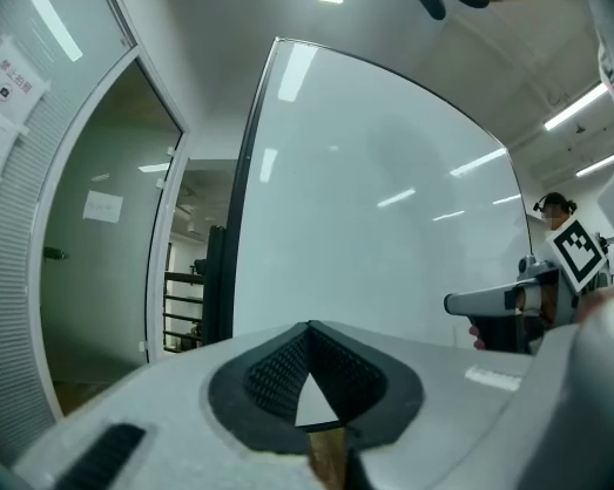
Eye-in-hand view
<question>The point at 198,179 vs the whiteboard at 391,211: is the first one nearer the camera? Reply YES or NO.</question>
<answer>NO</answer>
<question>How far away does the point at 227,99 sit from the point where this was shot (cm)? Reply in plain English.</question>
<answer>Looking through the camera, the point at 227,99 is about 154.5 cm away.</answer>
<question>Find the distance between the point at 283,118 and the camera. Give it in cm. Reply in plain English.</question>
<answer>In this image, the depth of the point at 283,118 is roughly 27.5 cm.</answer>
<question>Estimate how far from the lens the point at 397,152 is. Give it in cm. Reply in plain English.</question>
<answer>Judging by eye, the point at 397,152 is 32.5 cm from the camera.</answer>
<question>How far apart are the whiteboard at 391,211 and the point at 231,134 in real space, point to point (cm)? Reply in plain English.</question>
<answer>The real-world distance between the whiteboard at 391,211 and the point at 231,134 is approximately 184.9 cm.</answer>
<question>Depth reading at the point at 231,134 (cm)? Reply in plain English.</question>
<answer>The range from the camera to the point at 231,134 is 151.5 cm.</answer>
